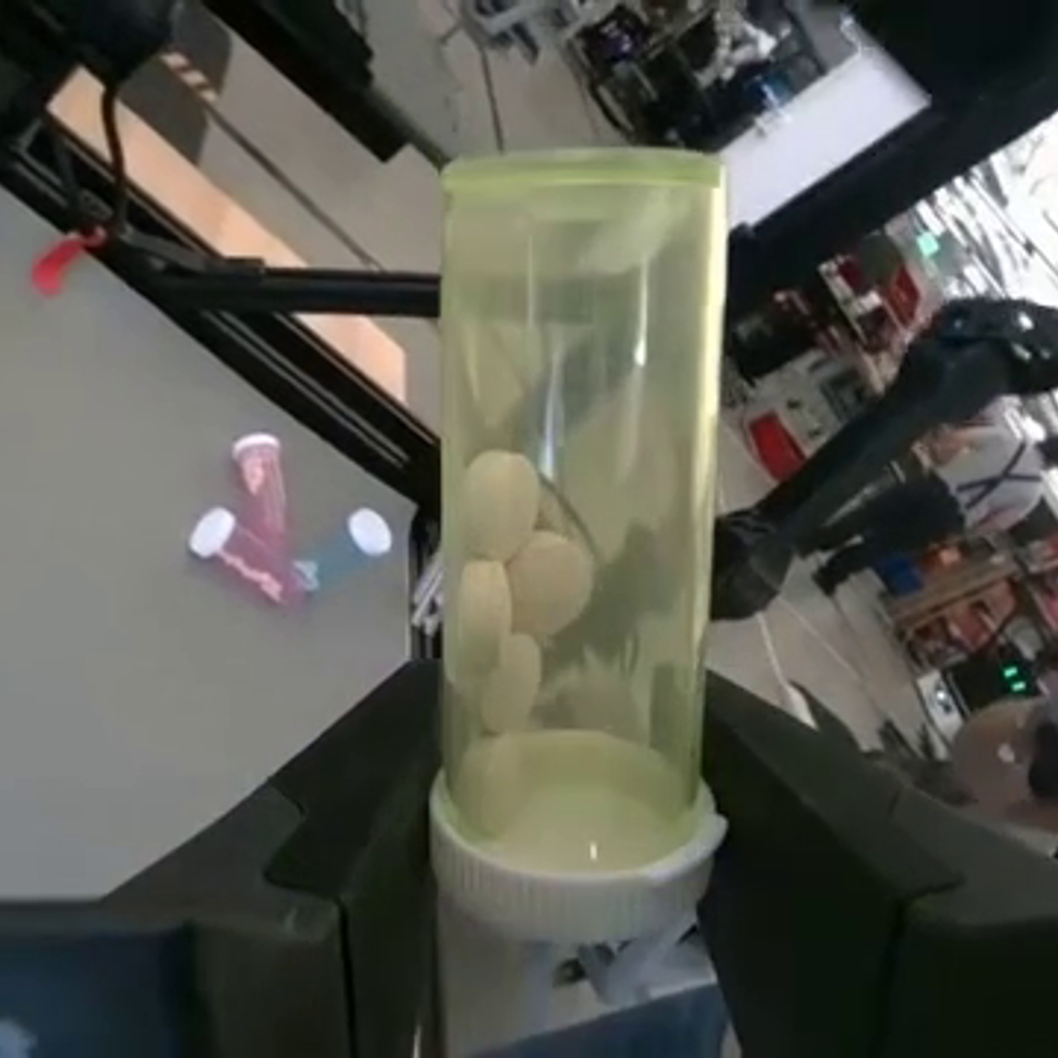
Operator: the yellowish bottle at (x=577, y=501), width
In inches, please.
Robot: 0.9 inches
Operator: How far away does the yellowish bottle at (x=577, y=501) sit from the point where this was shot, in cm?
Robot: 7.7 centimeters
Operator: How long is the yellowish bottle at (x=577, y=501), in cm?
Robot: 6.4 centimeters
